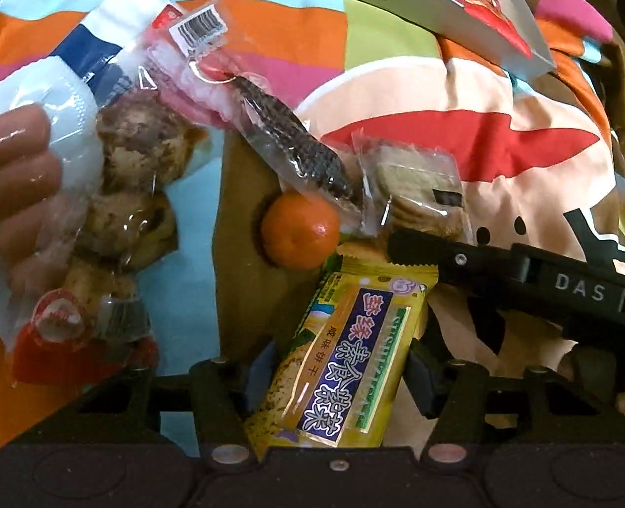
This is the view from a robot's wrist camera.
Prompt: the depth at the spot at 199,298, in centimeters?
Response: Looks like 14.8 centimeters.

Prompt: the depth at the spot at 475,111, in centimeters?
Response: Looks like 23.8 centimeters.

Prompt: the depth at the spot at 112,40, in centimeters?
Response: Looks like 11.1 centimeters.

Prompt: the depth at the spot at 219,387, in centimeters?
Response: Looks like 8.5 centimeters.

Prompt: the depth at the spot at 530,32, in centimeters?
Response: Looks like 26.2 centimeters.

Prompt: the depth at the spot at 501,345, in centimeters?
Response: Looks like 21.1 centimeters.

